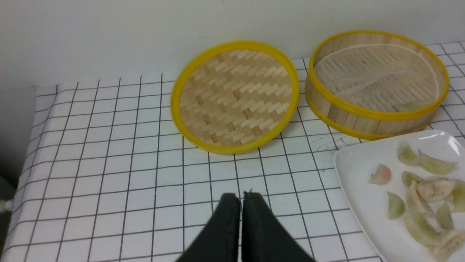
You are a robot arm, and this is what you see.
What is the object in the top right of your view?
A bamboo steamer basket
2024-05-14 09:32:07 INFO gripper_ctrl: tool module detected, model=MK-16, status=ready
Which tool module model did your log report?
The log reported tool module model MK-16.
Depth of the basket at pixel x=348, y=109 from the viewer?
About 58.2 centimeters
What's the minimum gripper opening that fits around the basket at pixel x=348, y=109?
About 24.8 centimeters
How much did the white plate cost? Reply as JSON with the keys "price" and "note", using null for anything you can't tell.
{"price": null, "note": "I can't tell the price from the photo."}
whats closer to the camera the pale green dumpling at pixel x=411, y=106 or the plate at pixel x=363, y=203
The plate
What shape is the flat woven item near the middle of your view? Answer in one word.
Round
